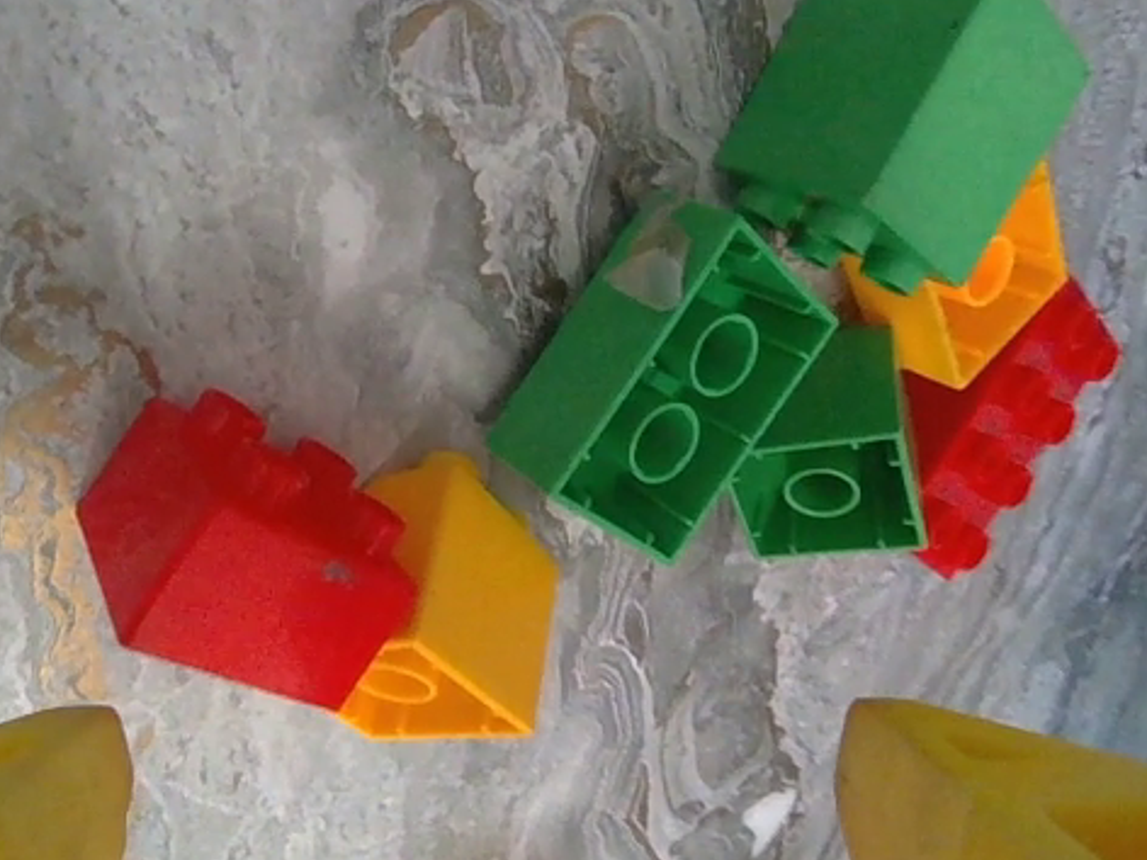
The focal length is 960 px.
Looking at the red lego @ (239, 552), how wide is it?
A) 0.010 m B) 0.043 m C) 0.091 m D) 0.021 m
B)
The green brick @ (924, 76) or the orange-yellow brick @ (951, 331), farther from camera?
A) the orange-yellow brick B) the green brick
A)
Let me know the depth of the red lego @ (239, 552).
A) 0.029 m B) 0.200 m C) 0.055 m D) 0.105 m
D)
